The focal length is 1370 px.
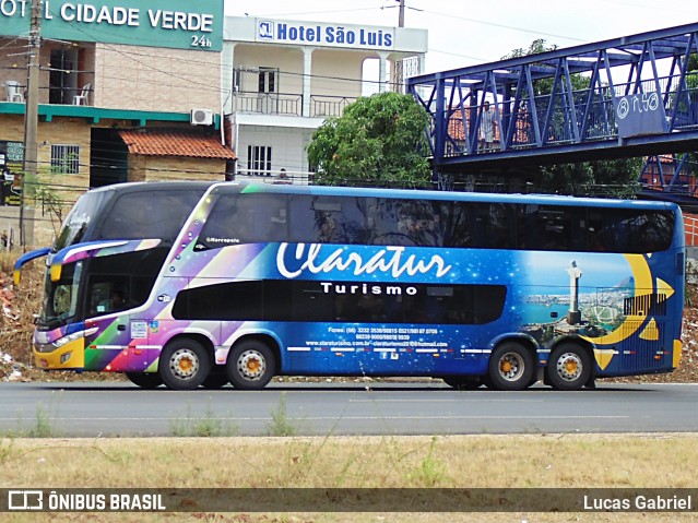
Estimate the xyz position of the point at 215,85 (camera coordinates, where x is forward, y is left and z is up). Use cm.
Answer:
(5153, 500, 660)

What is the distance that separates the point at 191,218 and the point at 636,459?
12.9 meters

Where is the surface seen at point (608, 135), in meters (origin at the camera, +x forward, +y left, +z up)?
(38.87, -7.36, 3.56)

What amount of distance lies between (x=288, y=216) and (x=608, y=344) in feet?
23.8

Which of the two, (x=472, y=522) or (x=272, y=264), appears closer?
(x=472, y=522)

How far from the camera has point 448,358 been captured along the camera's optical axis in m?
26.7

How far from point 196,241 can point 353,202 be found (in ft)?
10.5

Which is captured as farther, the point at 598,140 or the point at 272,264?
the point at 598,140

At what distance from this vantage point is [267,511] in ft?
33.0

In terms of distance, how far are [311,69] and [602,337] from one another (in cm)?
3007

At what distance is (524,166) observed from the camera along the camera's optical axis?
1769 inches

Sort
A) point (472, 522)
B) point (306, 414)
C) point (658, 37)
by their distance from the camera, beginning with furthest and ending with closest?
point (658, 37)
point (306, 414)
point (472, 522)

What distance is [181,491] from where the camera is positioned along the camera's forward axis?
1059 cm

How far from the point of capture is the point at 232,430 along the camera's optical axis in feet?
51.5

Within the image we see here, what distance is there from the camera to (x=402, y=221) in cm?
2656

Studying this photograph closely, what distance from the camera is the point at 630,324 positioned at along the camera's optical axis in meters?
28.1

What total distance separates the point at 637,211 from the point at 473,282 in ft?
13.2

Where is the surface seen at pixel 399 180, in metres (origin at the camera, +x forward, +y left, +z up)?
(42.78, -1.57, 2.52)

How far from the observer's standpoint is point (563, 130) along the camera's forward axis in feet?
141

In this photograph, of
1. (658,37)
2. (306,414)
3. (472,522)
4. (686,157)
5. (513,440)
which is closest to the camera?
(472,522)

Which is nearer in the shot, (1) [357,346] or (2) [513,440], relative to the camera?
(2) [513,440]

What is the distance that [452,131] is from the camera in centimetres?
5000

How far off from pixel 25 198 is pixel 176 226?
58.2 feet
